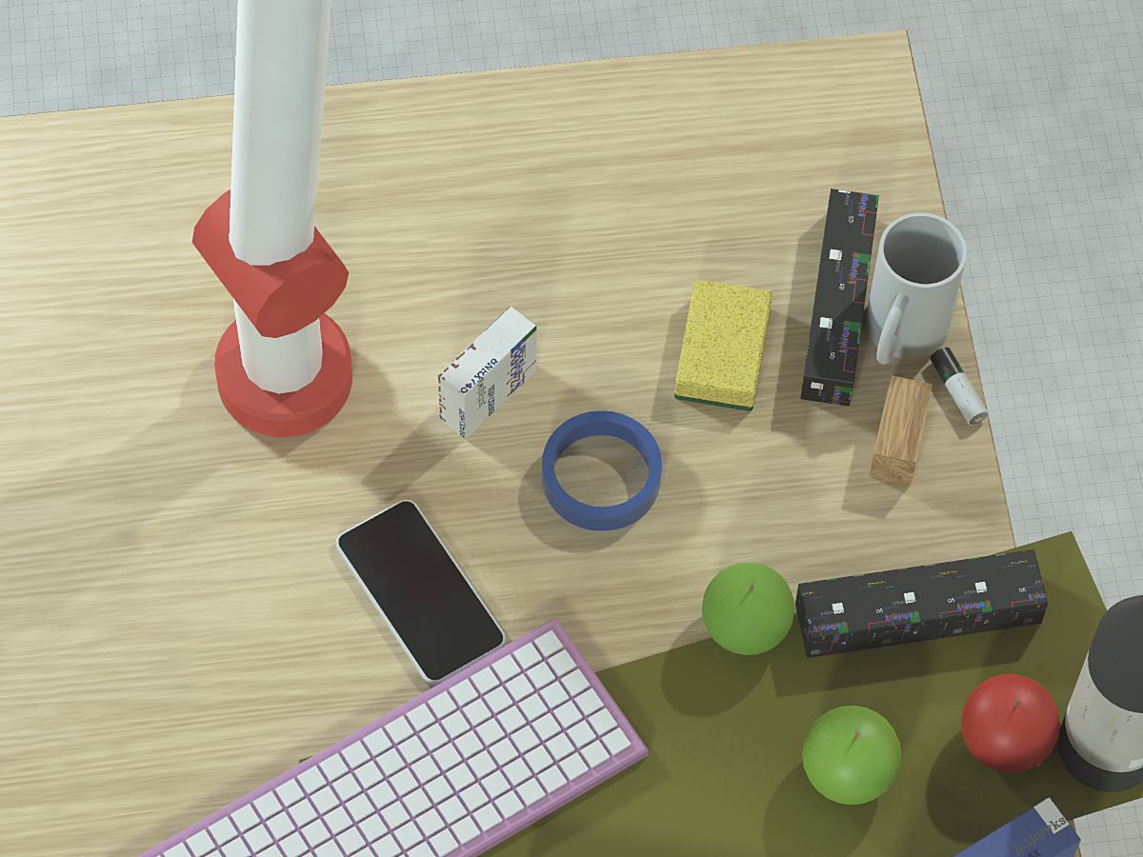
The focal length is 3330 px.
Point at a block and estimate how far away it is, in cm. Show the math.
Position in the image: (900, 429)
Opposite edges: (890, 480), (911, 379)
Apparent size = √((911 − 890)² + (480 − 379)²) = 103 px
Physical size ≈ 8.1 cm
Depth = focal length × physical size ÷ apparent size = 3330 × 8.1 ÷ 103 = 261.9 cm
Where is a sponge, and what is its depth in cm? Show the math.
Position in the image: (723, 345)
Opposite edges: (712, 405), (733, 285)
Apparent size = √((733 − 712)² + (405 − 285)²) = 122 px
Physical size ≈ 10.2 cm
Depth = focal length × physical size ÷ apparent size = 3330 × 10.2 ÷ 122 = 278.4 cm
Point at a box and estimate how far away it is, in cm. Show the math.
Position in the image: (488, 372)
Opposite edges: (440, 419), (535, 326)
Apparent size = √((535 − 440)² + (419 − 326)²) = 133 px
Physical size ≈ 10.8 cm
Depth = focal length × physical size ÷ apparent size = 3330 × 10.8 ÷ 133 = 270.4 cm
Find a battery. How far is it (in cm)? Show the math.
Position in the image: (958, 386)
Opposite edges: (938, 351), (980, 421)
Apparent size = √((980 − 938)² + (421 − 351)²) = 82 px
Physical size ≈ 6.8 cm
Depth = focal length × physical size ÷ apparent size = 3330 × 6.8 ÷ 82 = 276.1 cm
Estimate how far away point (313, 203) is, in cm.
242.0
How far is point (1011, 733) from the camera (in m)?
2.461
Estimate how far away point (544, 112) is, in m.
2.788
